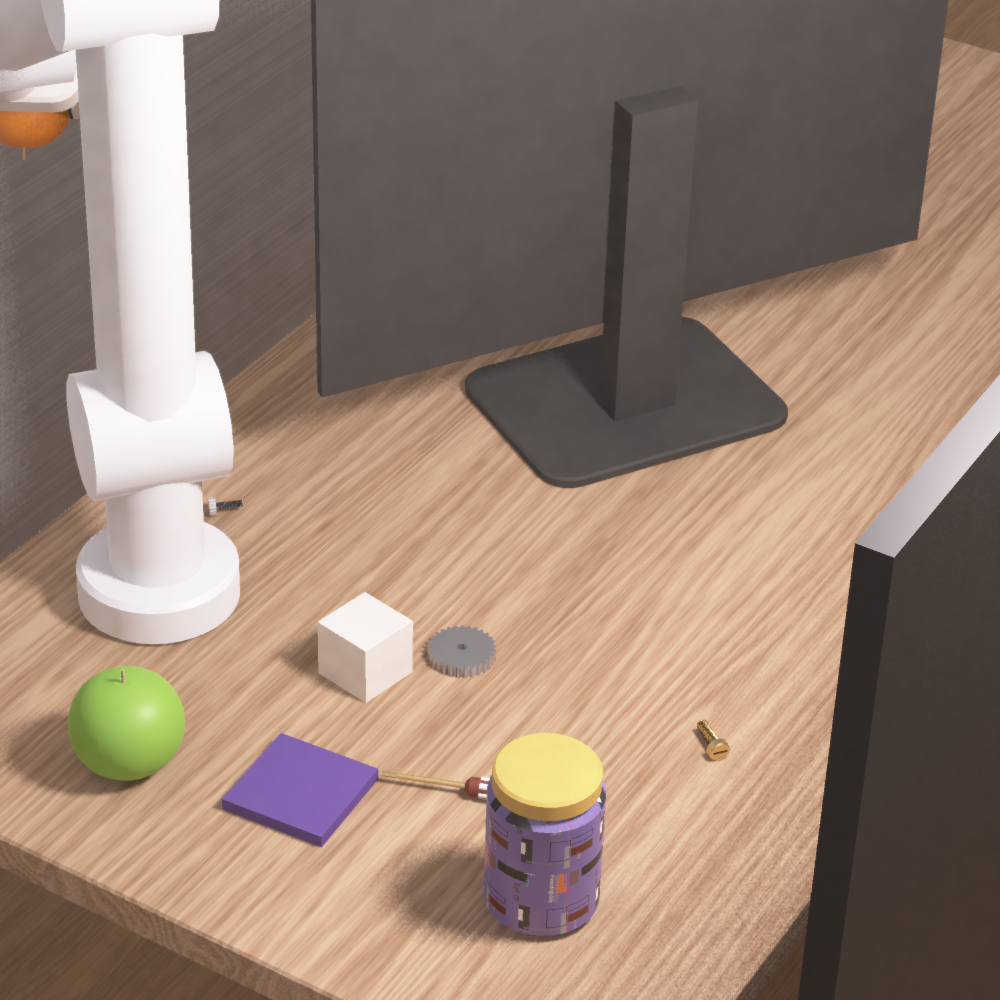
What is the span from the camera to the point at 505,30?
77.84 inches

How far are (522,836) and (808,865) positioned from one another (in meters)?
0.218

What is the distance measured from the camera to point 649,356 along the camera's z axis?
2178 mm

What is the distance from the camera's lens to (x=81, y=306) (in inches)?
99.12

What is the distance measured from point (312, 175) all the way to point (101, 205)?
3.310 feet

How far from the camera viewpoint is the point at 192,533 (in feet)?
6.454

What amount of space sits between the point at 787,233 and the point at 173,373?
1.873 ft

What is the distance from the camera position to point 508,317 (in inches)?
83.62

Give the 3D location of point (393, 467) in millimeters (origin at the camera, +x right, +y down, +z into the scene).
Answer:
(-82, -25, 2159)

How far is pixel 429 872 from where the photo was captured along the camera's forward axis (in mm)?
1803

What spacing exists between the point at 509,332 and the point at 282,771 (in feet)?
1.429

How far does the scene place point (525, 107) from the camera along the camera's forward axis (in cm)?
202.3

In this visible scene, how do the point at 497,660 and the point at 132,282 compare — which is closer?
the point at 132,282

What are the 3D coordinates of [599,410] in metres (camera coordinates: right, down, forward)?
(0.078, -0.070, 2.211)

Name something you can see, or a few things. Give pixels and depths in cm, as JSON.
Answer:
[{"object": "gear", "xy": [462, 651], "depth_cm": 196.9}, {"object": "bolt", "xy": [714, 743], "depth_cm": 188.9}]

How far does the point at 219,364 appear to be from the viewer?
2.758m

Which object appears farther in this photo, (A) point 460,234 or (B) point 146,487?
(A) point 460,234

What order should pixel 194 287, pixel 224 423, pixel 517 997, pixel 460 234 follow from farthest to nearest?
pixel 194 287, pixel 460 234, pixel 224 423, pixel 517 997
